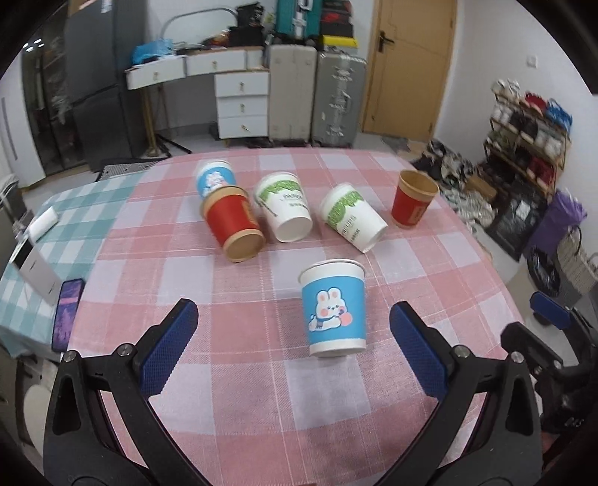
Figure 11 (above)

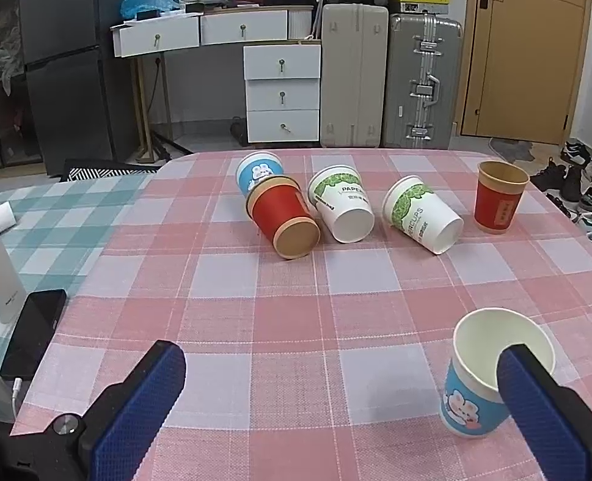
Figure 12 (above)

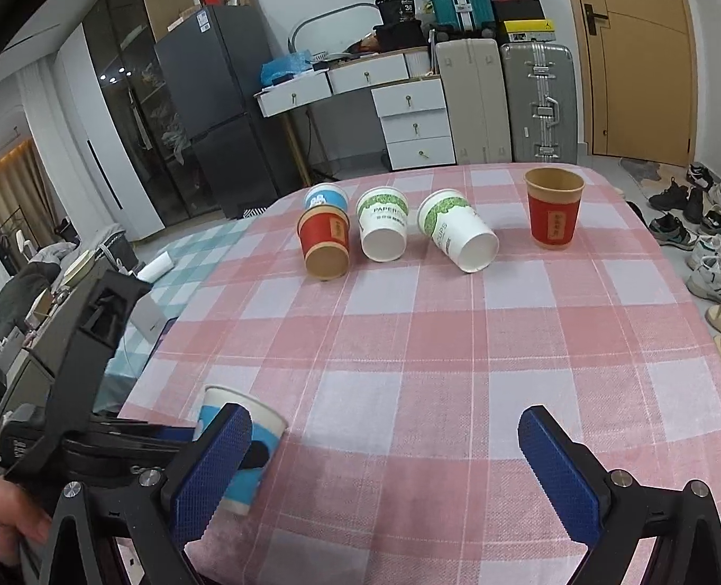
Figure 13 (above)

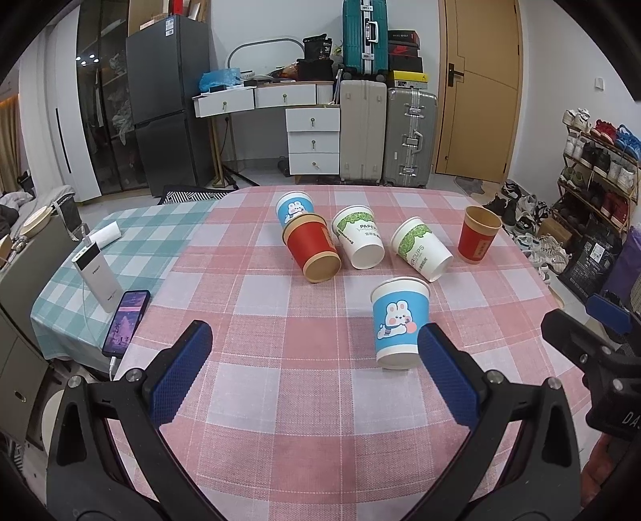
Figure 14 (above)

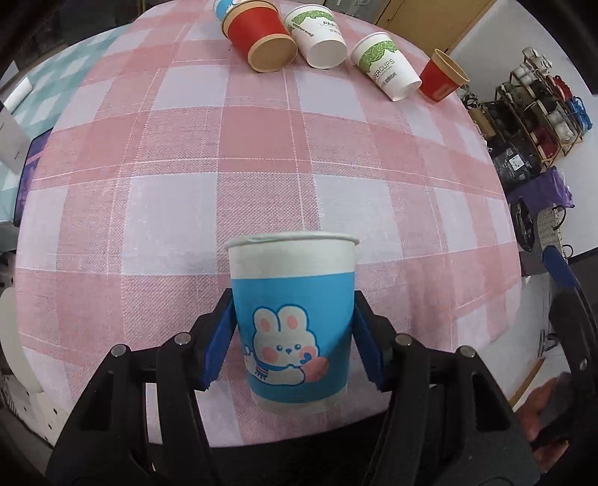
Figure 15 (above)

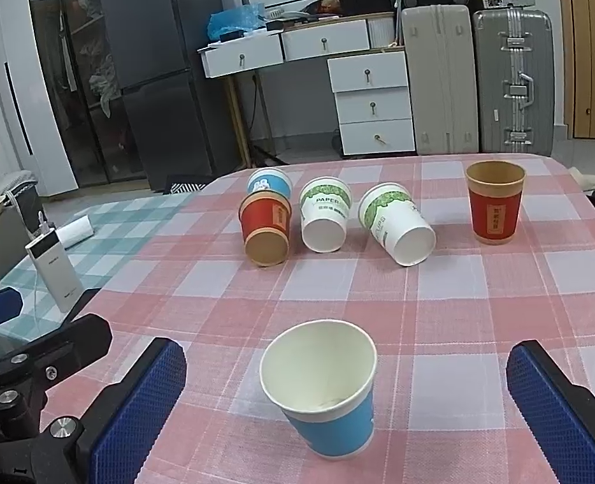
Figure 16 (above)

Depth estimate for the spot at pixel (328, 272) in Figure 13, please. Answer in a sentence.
The spot at pixel (328, 272) in Figure 13 sits about 0.402 m away.
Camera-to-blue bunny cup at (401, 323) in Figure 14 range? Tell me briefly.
Close to 0.227 m.
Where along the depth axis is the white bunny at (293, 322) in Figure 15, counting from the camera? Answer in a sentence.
It's roughly 0.086 m from the lens.
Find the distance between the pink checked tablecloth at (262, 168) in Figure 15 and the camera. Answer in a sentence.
It's 0.176 m away.
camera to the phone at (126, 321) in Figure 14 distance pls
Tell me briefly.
Estimated at 0.376 m.
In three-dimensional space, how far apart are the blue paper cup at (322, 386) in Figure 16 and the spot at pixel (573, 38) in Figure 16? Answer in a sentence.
They're about 2.401 m apart.
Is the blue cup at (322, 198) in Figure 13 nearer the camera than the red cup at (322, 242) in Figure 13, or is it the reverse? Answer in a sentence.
The red cup is closest.
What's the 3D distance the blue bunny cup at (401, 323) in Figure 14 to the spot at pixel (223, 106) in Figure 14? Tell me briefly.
Around 1.681 m, point to point.
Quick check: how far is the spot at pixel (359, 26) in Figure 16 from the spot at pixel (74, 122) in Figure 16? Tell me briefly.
About 2.041 m.
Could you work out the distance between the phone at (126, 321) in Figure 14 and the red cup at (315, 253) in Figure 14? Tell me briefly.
Around 0.403 m, point to point.
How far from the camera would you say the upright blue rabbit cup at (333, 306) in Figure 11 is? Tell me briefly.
Approximately 0.197 m.
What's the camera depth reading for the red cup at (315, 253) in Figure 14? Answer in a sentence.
The depth is 0.329 m.
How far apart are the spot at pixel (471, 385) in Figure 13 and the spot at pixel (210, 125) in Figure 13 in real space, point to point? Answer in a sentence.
It comes to 2.112 m.
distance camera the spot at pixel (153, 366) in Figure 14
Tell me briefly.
Maybe 0.070 m.
